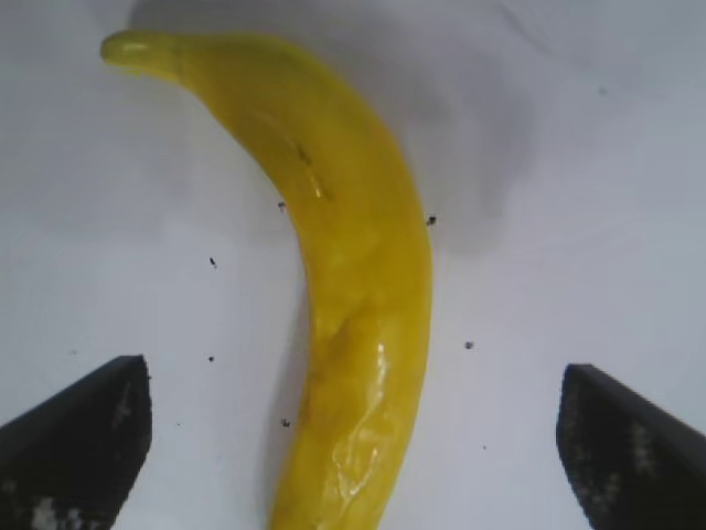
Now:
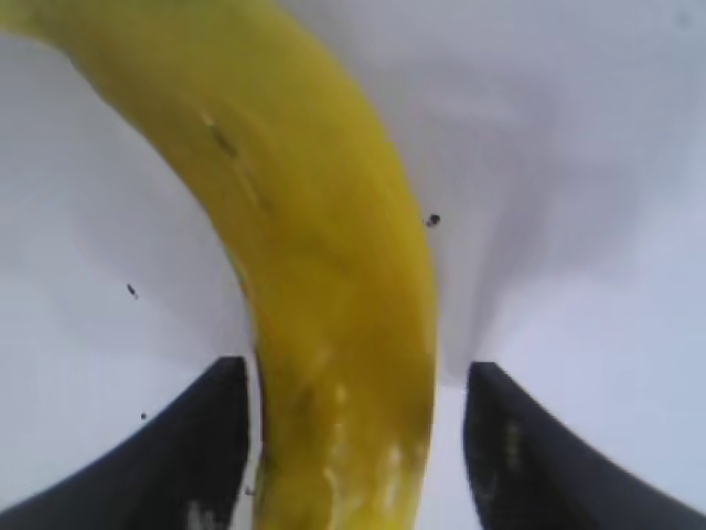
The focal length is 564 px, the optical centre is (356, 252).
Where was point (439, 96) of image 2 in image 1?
[439, 133]
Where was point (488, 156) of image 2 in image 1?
[472, 176]
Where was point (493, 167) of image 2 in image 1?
[475, 184]
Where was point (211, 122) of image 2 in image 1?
[292, 141]
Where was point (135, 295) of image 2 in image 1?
[214, 265]
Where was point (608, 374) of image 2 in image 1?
[556, 341]
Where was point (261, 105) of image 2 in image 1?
[324, 131]
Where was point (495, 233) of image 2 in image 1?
[476, 231]
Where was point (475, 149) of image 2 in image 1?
[463, 171]
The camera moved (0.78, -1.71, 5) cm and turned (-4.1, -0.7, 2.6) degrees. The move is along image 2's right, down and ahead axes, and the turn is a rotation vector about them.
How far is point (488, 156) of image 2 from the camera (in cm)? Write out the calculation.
Match in image 1: (472, 176)
Lens distortion: small
Corrected for the turn = (472, 176) rotated by (4.1, 0.7, -2.6) degrees = (476, 129)
Parallax in y = 129 - 156 = -27 px
Pixels from centre = 129 - 252 = -123 px
Depth = (focal length × move down - pixels from centre × move ahead) / parallax = (564 × (-1.71) - (-123) × 5) / (-27) = (-964.44 - (-615)) / (-27) = -349.44 / (-27) = 12.9 cm
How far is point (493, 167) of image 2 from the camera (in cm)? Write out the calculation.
Match in image 1: (475, 184)
Lens distortion: small
Corrected for the turn = (475, 184) rotated by (4.1, 0.7, -2.6) degrees = (479, 137)
Parallax in y = 137 - 167 = -30 px
Pixels from centre = 137 - 252 = -115 px
Depth = (focal length × move down - pixels from centre × move ahead) / parallax = (564 × (-1.71) - (-115) × 5) / (-30) = (-964.44 - (-575)) / (-30) = -389.44 / (-30) = 13.0 cm
